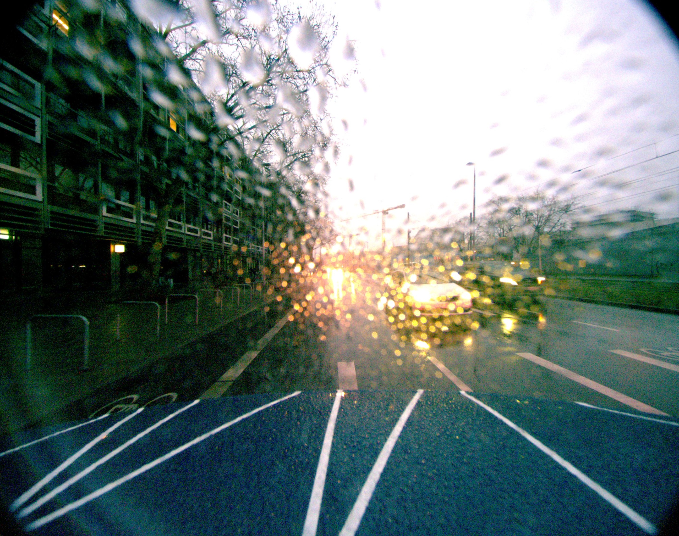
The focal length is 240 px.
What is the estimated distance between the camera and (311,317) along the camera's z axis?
828 cm

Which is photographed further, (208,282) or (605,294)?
(208,282)

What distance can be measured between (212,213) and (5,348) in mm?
22714

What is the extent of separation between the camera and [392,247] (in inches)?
1639

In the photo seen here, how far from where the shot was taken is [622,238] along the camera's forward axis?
3468 cm

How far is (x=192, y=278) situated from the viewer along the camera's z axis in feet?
76.2

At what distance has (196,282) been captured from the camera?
24110 mm

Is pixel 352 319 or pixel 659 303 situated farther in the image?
pixel 659 303

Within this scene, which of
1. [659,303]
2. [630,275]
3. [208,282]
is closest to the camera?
[659,303]

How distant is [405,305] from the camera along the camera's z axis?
728cm

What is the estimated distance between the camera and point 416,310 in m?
6.75

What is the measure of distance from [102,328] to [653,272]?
53.6m

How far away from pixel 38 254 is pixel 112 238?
15.9ft

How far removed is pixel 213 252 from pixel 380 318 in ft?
85.7

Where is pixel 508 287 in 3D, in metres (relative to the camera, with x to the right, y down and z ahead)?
(6.97, 0.70, 9.89)

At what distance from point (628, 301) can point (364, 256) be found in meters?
62.0

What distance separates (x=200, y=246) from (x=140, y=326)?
18.0 meters

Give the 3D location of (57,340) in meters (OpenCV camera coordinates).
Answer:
(-6.59, 1.62, 5.54)

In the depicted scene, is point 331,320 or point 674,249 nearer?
point 331,320

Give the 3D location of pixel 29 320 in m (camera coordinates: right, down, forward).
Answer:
(-9.59, 1.55, 7.35)

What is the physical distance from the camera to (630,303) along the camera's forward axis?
8.39 m

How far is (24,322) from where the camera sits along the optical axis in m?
7.15

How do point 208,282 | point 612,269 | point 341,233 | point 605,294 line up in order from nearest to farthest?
point 605,294, point 208,282, point 612,269, point 341,233
